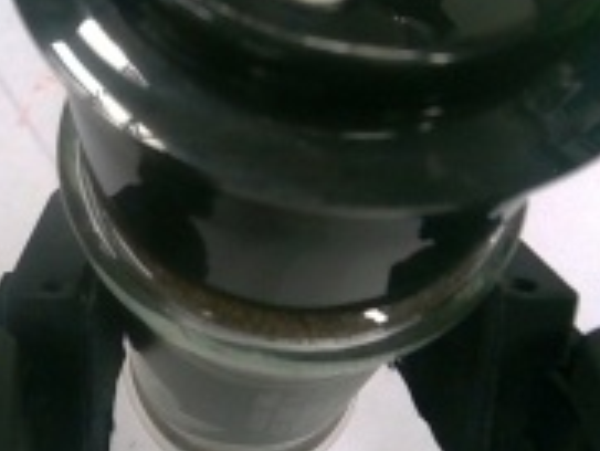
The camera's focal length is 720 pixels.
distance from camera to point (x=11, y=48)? 26.2cm
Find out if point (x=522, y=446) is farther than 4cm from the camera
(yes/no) yes
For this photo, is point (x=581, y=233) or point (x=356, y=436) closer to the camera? point (x=356, y=436)
